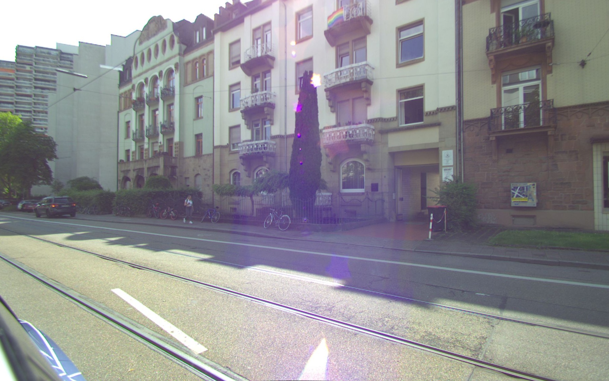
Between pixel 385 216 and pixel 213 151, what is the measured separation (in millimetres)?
16756

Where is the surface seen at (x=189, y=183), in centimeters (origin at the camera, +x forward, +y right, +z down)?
(3034, -1058, -55)

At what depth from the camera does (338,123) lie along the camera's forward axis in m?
18.4

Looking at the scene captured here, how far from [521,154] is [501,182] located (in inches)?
56.5

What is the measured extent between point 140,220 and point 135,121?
19114 millimetres

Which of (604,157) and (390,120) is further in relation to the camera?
(390,120)

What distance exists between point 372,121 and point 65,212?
24.9m

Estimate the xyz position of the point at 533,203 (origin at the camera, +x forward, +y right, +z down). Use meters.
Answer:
(13.63, 10.05, 0.57)

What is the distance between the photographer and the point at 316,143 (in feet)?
49.5

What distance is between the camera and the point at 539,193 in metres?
13.7

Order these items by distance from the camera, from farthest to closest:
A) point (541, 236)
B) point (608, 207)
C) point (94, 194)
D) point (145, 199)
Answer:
point (94, 194) > point (145, 199) > point (608, 207) > point (541, 236)

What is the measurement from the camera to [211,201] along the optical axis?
28.1m

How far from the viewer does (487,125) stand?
49.3 feet

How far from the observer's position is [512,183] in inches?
556

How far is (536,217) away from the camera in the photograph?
13.8m

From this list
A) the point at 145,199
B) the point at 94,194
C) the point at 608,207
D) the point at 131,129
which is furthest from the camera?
the point at 131,129

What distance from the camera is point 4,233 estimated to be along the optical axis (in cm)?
1406

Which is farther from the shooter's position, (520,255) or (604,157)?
(604,157)

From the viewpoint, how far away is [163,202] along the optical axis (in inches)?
946

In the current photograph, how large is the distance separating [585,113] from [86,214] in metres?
36.7

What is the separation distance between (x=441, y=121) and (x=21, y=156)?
52876 millimetres

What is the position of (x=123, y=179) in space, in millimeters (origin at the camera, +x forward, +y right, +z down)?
(35134, -19570, -1040)

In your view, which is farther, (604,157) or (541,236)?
(604,157)
